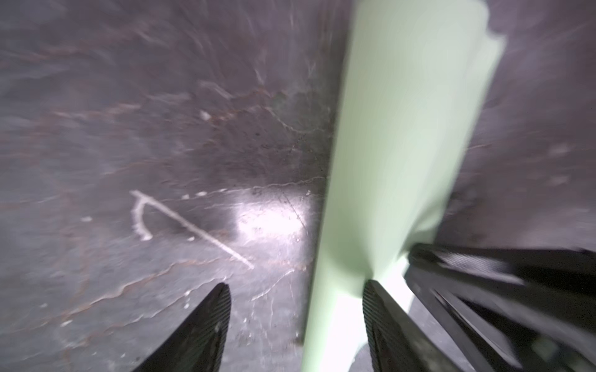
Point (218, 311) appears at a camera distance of 0.079 m.
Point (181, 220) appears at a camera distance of 0.102 m.
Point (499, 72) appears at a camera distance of 0.107 m.
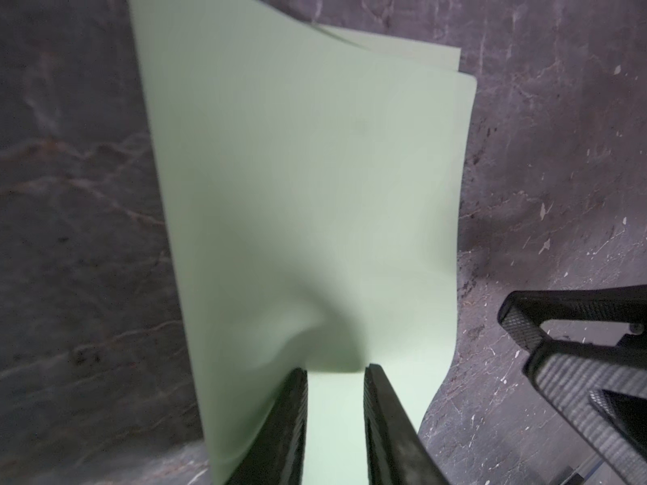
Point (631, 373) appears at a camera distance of 0.074 m.
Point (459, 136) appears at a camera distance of 0.095 m.
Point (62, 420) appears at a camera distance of 0.069 m.
